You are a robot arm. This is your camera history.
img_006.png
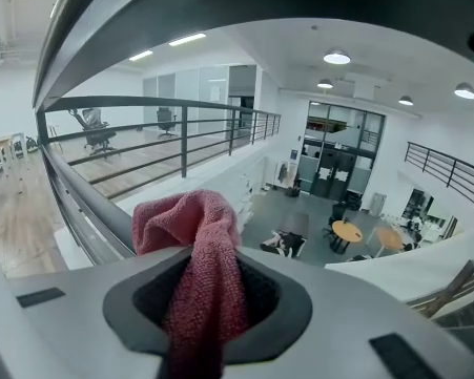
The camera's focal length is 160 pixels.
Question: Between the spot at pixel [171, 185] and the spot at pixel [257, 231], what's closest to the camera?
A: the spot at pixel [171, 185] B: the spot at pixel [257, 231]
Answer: A: the spot at pixel [171, 185]

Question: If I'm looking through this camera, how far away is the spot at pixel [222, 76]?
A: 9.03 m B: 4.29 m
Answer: B: 4.29 m

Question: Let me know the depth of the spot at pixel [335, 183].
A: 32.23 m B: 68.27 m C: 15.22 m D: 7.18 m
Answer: D: 7.18 m

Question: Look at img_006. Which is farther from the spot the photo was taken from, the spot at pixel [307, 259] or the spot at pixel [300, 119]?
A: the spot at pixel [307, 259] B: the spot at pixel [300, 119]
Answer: B: the spot at pixel [300, 119]

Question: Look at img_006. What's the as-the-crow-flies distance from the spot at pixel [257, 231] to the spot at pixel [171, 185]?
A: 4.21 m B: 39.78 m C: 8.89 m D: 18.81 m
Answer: A: 4.21 m

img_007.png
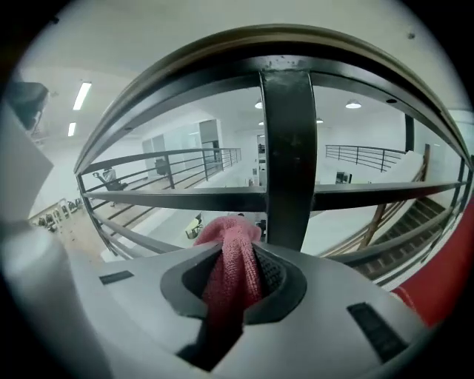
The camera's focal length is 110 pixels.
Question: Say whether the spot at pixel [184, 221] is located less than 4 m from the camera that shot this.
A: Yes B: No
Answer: A: Yes

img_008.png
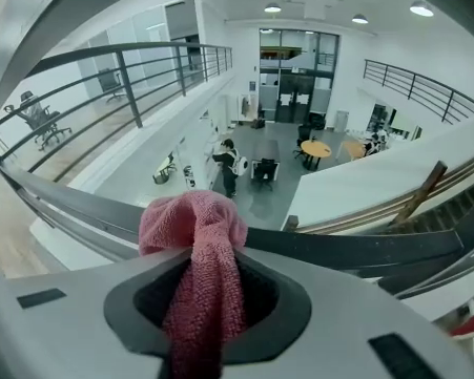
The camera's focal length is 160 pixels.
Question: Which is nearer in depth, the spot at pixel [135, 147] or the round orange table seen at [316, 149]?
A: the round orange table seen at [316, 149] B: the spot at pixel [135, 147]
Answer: B: the spot at pixel [135, 147]

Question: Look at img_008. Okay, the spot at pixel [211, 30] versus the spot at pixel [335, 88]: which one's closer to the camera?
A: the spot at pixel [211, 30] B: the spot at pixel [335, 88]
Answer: A: the spot at pixel [211, 30]

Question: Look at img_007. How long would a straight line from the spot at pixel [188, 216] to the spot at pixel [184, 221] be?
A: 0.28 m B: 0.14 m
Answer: B: 0.14 m

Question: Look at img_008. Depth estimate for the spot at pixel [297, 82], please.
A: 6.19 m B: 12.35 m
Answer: A: 6.19 m

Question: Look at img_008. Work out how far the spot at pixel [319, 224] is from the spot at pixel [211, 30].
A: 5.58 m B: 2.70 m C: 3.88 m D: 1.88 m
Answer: A: 5.58 m

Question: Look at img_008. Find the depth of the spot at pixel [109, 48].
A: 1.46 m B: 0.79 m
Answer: B: 0.79 m

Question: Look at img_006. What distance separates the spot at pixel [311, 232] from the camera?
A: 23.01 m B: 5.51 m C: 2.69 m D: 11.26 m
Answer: B: 5.51 m

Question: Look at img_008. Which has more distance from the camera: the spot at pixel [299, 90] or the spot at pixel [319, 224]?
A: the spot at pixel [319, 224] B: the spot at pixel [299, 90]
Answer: B: the spot at pixel [299, 90]

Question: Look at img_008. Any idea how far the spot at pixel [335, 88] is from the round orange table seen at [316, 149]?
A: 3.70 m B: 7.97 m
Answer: A: 3.70 m

